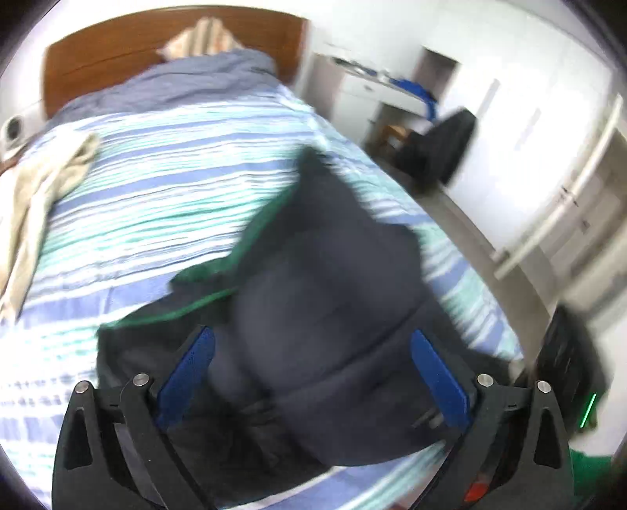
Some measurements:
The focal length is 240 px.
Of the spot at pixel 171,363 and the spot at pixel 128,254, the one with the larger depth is the spot at pixel 128,254.
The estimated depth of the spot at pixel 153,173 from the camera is 20.4 inches.
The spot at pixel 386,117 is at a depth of 70.1 inches.
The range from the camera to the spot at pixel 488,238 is 75.1 inches.
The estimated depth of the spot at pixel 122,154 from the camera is 21.1 inches.
